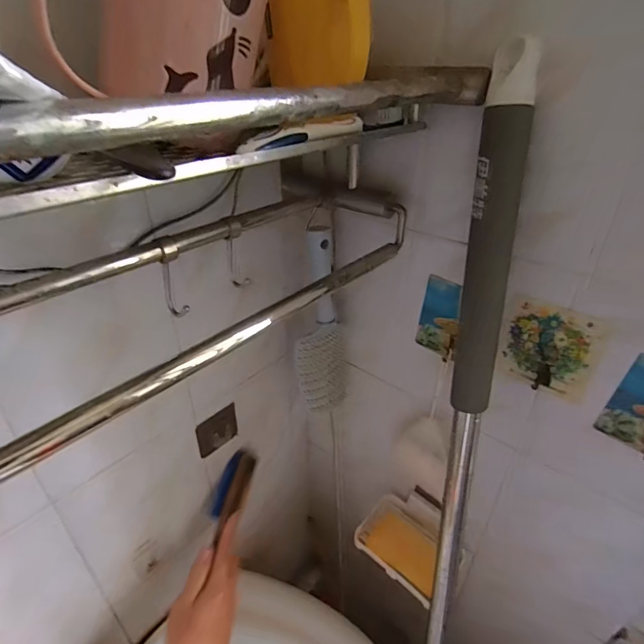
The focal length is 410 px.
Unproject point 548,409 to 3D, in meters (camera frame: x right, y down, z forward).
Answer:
(0.214, 0.083, 0.388)

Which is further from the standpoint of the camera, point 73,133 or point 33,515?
point 33,515

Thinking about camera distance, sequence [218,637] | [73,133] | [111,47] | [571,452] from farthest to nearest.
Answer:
[218,637], [571,452], [111,47], [73,133]

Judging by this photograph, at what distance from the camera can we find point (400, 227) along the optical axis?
1.274 feet

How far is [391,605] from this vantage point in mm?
753

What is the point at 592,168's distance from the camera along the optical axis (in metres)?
0.296

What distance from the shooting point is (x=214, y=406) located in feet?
1.613

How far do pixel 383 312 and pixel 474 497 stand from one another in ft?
0.821

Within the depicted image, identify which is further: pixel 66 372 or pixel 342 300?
pixel 342 300

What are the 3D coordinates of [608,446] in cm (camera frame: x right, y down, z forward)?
(25.3, 11.0, 36.2)

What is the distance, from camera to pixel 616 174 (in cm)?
28.8

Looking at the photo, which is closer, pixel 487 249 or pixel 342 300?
pixel 487 249

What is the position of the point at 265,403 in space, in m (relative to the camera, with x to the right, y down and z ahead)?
(-0.078, 0.114, 0.569)

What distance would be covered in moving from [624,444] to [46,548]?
0.524 m

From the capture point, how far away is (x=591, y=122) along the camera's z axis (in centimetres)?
28.8

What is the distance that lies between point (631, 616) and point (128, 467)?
56.2cm

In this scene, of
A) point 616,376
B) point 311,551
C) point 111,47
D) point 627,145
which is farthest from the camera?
point 311,551

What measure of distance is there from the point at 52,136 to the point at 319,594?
92.3 centimetres

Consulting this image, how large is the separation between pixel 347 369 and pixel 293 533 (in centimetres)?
43.4

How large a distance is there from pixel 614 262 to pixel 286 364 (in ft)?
1.285

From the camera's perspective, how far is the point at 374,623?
76.4 centimetres

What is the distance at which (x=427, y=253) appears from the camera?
409 millimetres

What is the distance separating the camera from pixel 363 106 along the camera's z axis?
221 mm
